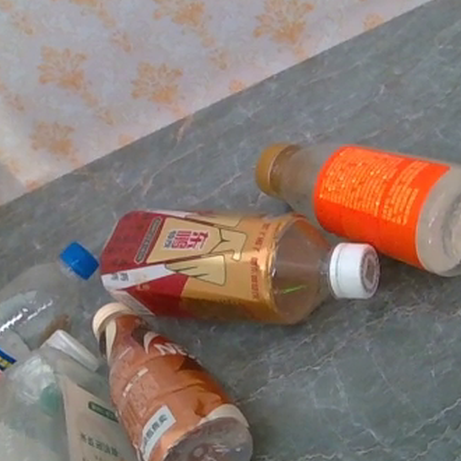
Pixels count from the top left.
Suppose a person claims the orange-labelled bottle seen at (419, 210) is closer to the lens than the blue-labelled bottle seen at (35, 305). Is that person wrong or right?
right
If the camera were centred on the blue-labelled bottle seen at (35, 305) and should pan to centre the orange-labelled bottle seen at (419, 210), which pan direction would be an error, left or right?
left
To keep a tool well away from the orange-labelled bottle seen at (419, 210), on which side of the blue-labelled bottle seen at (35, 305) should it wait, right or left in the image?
left
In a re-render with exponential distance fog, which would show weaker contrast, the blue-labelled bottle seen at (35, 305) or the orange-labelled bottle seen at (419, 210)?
the blue-labelled bottle
